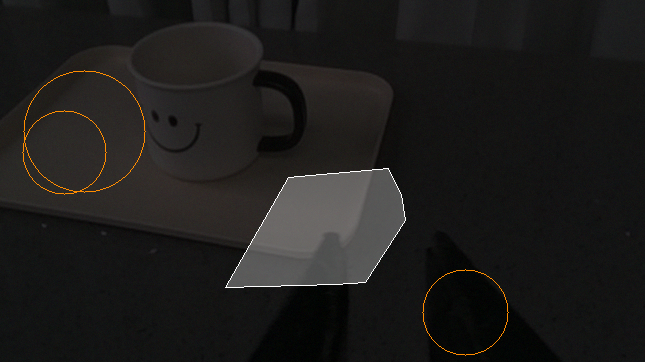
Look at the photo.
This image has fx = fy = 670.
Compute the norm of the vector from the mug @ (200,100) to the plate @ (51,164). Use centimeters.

15.5 cm

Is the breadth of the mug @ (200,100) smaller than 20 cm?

yes

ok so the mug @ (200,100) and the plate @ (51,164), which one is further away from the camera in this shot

the plate

